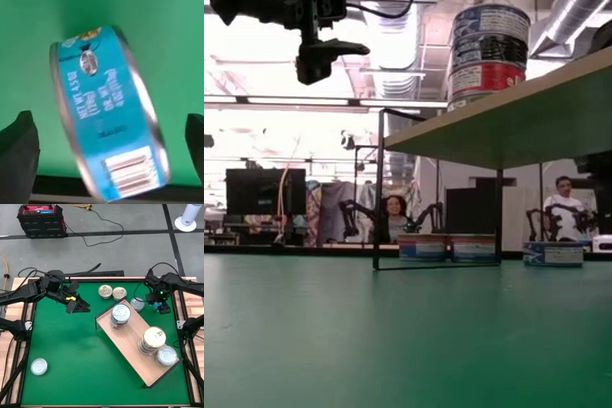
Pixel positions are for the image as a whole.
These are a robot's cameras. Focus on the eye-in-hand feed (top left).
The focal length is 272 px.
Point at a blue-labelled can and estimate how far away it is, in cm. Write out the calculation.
Location: (106, 124)
Edges: (64, 130), (151, 99)
Size in pixels = sqrt((151 - 64)^2 + (130 - 99)^2) = 92 px
Real size: about 3.5 cm
Depth = focal length * real size / size in pixels = 272 * 3.5 / 92 = 10.3 cm
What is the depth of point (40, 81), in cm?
17.3
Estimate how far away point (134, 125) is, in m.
0.099
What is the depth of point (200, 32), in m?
0.164
